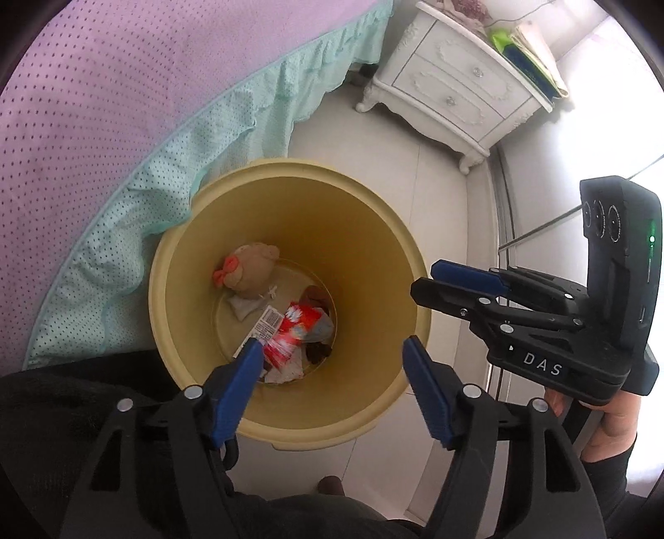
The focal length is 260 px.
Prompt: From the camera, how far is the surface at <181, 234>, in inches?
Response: ~8 in

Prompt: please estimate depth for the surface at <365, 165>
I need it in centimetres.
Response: ~67 cm

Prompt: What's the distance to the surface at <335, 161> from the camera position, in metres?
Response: ~0.64 m

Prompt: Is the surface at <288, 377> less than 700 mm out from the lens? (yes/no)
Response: yes

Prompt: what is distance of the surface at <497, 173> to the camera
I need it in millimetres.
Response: ~697 mm

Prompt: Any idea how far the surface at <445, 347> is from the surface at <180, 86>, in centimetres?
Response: ~69 cm

